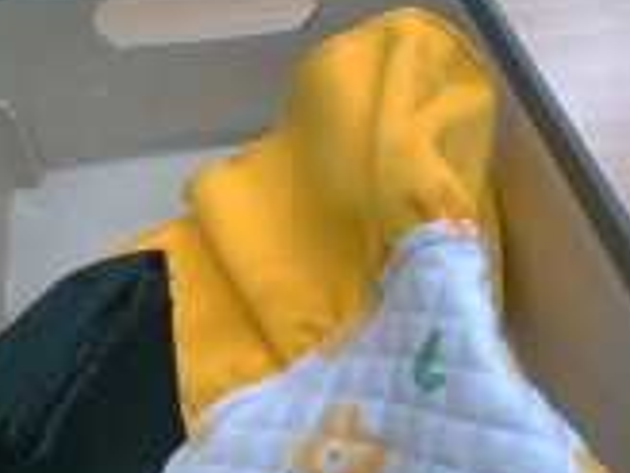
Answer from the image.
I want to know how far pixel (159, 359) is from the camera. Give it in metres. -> 0.094
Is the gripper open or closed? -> Whether the gripper is open or closed cannot be determined from this view.
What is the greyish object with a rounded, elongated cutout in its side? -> A storage bin
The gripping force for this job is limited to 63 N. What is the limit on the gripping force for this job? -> 63 N
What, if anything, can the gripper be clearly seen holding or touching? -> Not clear from this view
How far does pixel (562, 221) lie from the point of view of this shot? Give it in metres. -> 0.247
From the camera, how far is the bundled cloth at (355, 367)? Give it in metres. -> 0.226
